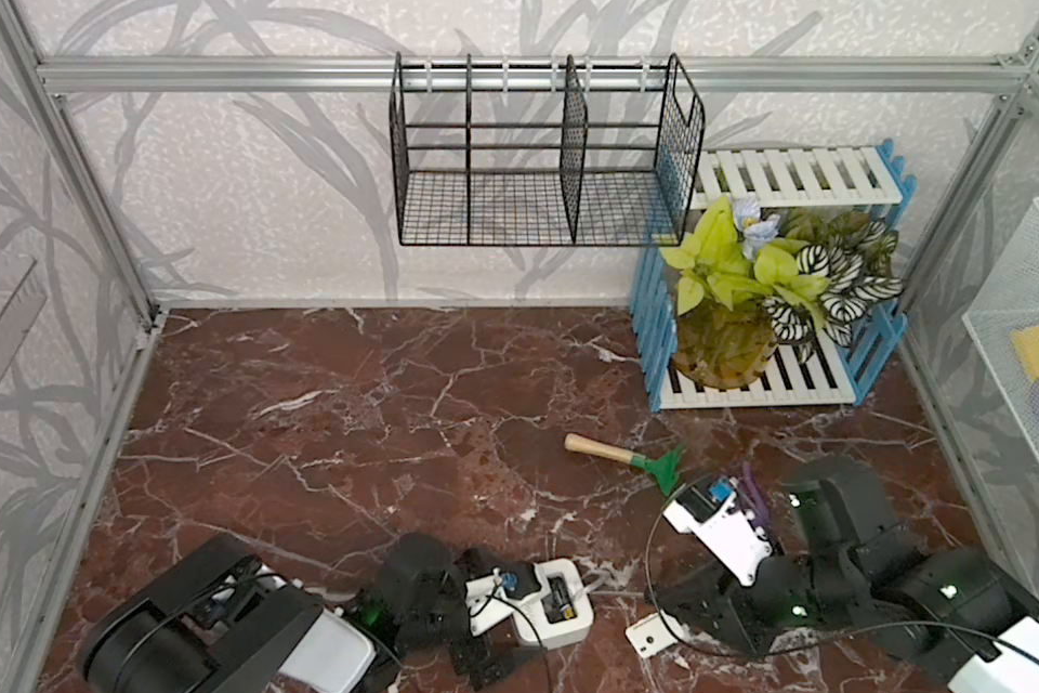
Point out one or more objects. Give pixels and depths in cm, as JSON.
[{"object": "blue white slatted crate", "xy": [838, 369], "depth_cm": 112.9}, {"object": "potted plant glass jar", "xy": [753, 285], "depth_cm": 92.1}, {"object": "green rake wooden handle", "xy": [666, 466], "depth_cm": 104.2}]
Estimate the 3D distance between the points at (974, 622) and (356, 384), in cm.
81.9
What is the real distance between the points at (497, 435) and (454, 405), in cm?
8.1
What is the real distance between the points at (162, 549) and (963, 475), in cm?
105.4
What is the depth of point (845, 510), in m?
0.56
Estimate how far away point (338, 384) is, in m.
1.14
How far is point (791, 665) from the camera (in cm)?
88.2
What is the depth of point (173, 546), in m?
0.98
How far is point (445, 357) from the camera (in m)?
1.18
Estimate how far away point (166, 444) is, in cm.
107.3
